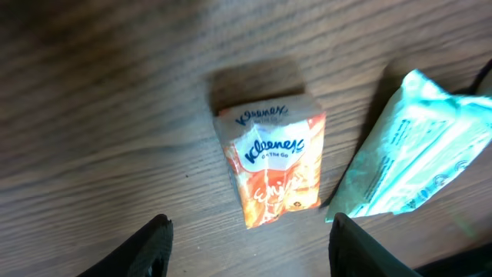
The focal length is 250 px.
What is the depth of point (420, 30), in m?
0.131
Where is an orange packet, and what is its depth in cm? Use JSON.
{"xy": [270, 130], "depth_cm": 11.3}
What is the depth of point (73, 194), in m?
0.146
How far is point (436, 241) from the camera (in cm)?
33.5
